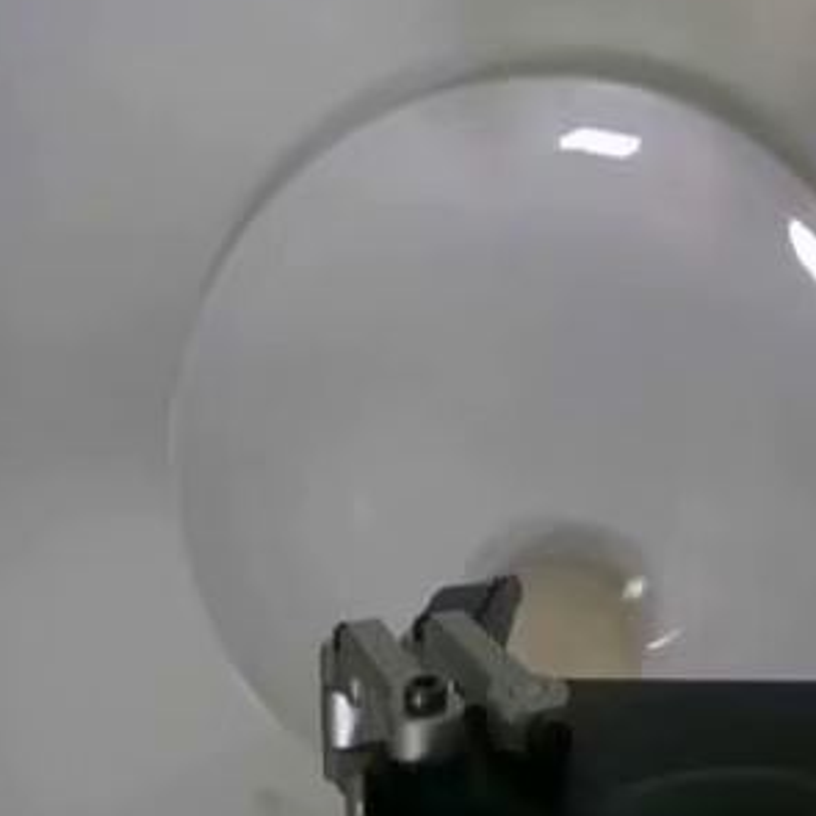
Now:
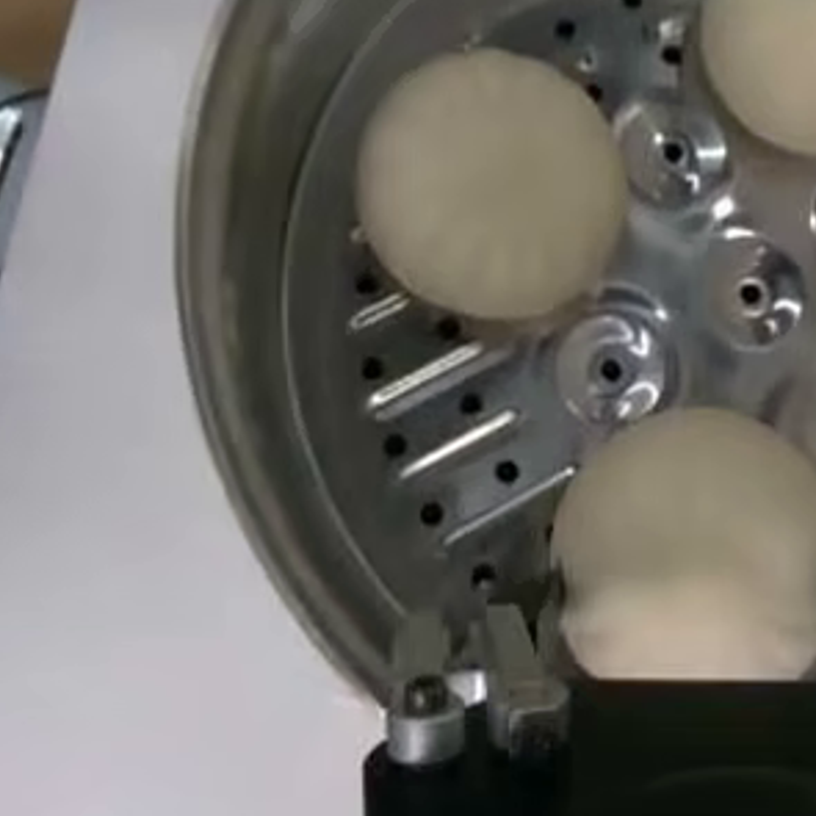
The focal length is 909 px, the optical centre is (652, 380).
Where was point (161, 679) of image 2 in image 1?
out of view
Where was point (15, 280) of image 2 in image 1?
out of view
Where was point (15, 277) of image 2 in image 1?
out of view
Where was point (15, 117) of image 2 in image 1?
out of view
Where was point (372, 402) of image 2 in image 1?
out of view
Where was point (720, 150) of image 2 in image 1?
out of view
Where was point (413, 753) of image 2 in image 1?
on the gripper
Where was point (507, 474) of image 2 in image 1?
out of view
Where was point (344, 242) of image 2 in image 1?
out of view
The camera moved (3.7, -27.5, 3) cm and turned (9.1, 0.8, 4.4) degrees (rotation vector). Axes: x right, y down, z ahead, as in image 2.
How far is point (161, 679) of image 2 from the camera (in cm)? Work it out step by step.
Same point in image 1: out of view, so can't triangulate
Depth by eye ~ 37.8 cm
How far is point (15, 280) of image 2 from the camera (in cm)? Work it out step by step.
Same point in image 1: out of view, so can't triangulate
Depth by eye ~ 39.2 cm
